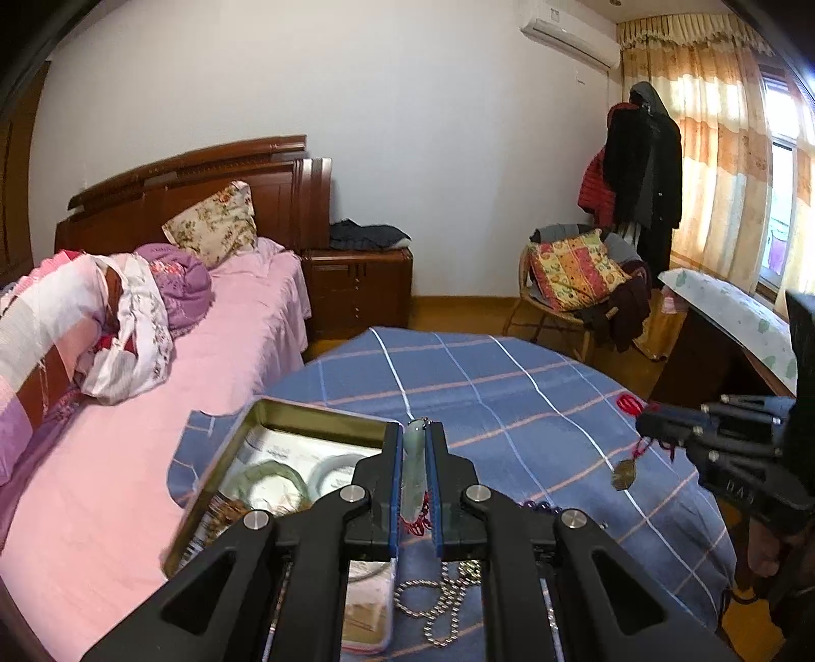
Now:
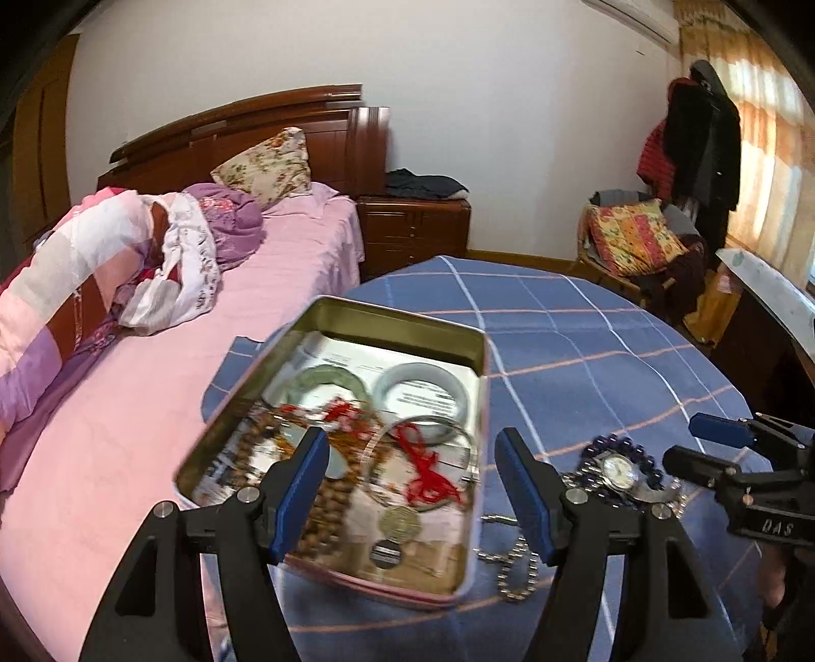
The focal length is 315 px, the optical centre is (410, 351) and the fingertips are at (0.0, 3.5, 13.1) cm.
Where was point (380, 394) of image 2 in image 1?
[315, 484]
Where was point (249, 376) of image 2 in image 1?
[210, 472]
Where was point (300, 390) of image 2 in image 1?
[249, 483]
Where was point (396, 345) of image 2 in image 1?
[328, 435]
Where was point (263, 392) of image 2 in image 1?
[219, 486]
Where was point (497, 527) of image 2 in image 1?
[420, 590]
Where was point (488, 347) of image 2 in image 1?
[409, 432]
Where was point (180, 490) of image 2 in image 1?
[167, 574]
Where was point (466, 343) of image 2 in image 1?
[388, 432]
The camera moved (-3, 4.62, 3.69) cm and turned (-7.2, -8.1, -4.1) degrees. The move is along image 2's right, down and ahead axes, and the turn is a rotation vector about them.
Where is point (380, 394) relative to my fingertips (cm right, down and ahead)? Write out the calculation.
Match in image 1: (315, 484)
Lens distortion: too large to triangulate
Estimated depth: about 22.6 cm
Right of the camera = (x - centre x) * depth / focal length = (380 - 410) * 22.6 / 315 = -2.2 cm
Down from the camera = (y - centre y) * depth / focal length = (394 - 351) * 22.6 / 315 = 3.1 cm
From the fingertips = (right, down, depth) - fingertips = (-2.2, 3.1, 22.6) - (0.0, 3.5, 13.1) = (-2.2, -0.4, 9.5) cm
If I closed now, would that point be between the fingertips? no
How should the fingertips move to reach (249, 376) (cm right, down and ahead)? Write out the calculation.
Match in image 1: (210, 472)
Lens distortion: too large to triangulate
Estimated depth: about 18.0 cm
Right of the camera: about -10.1 cm
Down from the camera: about 1.6 cm
From the fingertips = (right, down, depth) - fingertips = (-10.1, 1.6, 18.0) - (0.0, 3.5, 13.1) = (-10.1, -1.9, 4.9) cm
If I closed now, would that point be between the fingertips? no
